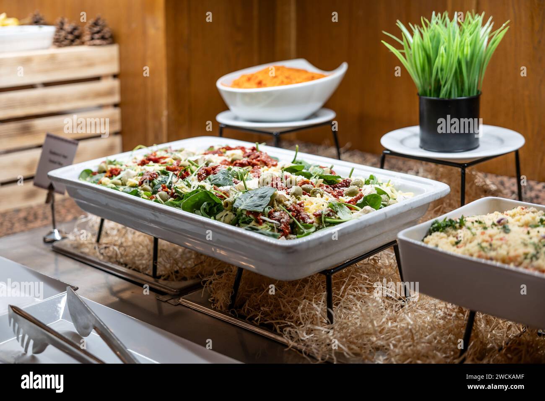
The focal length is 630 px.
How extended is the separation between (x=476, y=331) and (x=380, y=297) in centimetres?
32

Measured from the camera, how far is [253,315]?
6.05 feet

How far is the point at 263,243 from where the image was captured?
1461mm

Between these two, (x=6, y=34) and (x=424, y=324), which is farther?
(x=6, y=34)

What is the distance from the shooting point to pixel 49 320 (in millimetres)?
1714

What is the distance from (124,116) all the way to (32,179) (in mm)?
618

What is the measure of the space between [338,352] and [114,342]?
553 millimetres

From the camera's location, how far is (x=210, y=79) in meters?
3.50

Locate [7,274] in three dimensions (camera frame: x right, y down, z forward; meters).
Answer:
(-0.84, 0.23, 1.99)

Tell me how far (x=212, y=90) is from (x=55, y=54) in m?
0.85

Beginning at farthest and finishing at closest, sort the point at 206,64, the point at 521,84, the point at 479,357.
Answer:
1. the point at 206,64
2. the point at 521,84
3. the point at 479,357

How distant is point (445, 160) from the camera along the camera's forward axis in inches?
81.1

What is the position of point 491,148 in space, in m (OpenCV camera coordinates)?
(0.74, -0.18, 2.14)

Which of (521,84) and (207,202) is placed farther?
(521,84)

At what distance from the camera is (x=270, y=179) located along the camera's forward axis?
1.83 meters

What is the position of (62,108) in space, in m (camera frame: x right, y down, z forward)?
(-1.08, -0.47, 3.23)

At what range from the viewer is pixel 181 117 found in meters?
3.39

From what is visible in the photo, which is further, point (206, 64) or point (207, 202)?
point (206, 64)

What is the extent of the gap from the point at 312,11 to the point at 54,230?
1962 millimetres

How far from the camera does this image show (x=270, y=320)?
1.78 metres

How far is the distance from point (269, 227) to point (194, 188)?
39 cm

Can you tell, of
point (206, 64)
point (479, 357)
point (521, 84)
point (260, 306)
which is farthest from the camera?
point (206, 64)

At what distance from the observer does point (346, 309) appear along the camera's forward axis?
1797mm
